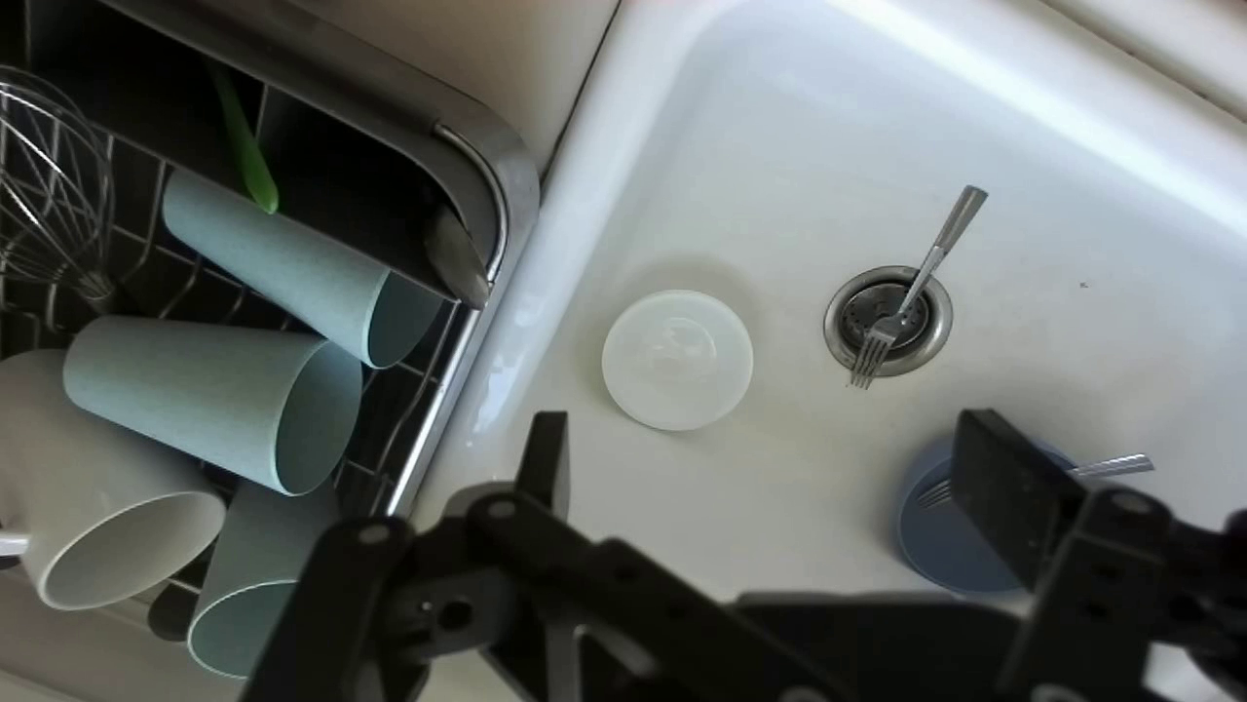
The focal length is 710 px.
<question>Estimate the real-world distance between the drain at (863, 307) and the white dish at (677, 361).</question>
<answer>178 millimetres</answer>
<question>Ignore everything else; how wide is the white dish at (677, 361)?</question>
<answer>Around 138 millimetres, I'd say.</answer>
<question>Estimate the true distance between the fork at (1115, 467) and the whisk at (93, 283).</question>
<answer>Straight line: 783 millimetres.</answer>
